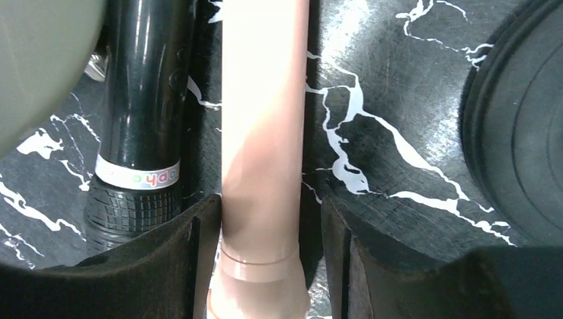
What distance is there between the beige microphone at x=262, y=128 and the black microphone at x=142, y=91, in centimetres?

About 5.1 centimetres.

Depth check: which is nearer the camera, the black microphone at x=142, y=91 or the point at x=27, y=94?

The closer one is the point at x=27, y=94.

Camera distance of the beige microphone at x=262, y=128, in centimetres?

Around 13.1 centimetres.

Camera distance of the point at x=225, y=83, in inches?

About 5.3 inches from the camera.

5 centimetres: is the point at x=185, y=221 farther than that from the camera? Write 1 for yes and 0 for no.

1

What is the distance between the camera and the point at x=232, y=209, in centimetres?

Estimated at 14.0 centimetres.

